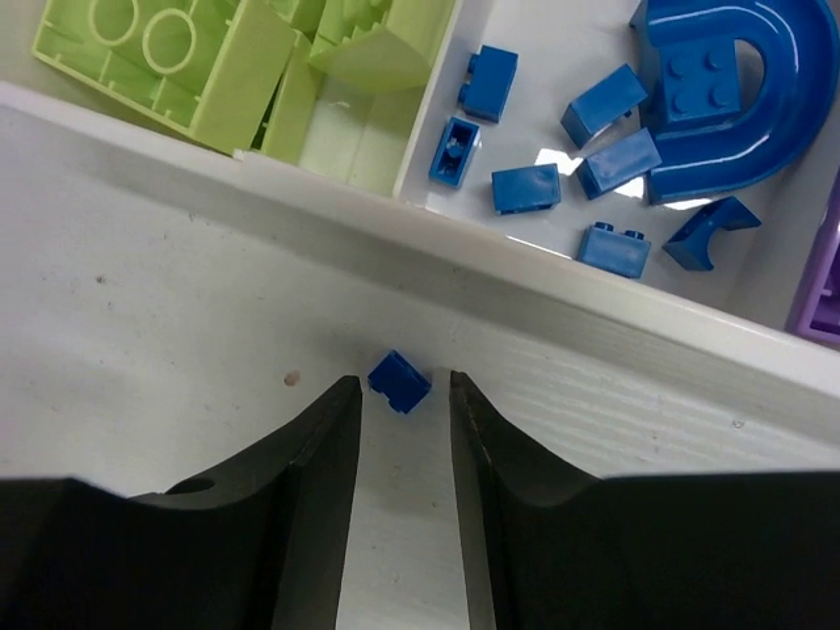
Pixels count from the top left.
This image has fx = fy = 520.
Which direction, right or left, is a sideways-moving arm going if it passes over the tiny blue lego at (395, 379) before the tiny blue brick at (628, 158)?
right
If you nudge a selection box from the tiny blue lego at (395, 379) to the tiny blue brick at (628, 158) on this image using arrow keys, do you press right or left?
right
